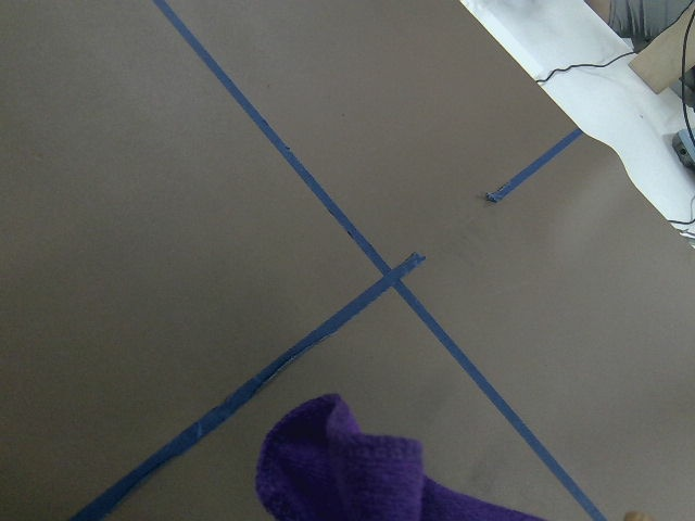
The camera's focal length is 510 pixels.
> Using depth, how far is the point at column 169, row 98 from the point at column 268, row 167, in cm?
Roughly 9.1 centimetres
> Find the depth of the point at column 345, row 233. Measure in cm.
Roughly 39.7 centimetres
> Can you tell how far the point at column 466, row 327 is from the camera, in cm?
Roughly 40.2 centimetres
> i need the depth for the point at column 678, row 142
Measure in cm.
Roughly 97.8 centimetres
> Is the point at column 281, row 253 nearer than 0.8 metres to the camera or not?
Yes
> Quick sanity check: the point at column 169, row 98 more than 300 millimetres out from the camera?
Yes
